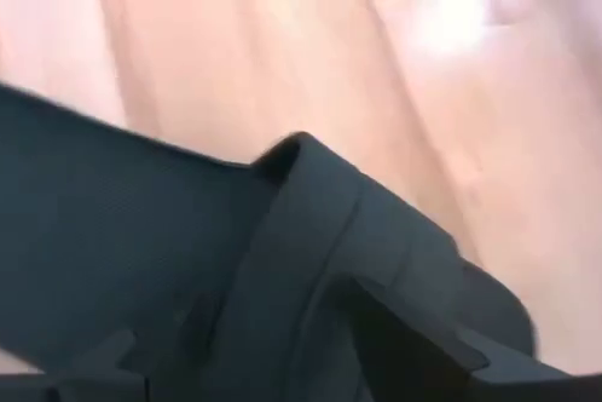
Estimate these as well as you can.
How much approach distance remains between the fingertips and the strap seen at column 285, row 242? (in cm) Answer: About 0.6 centimetres along the axis.
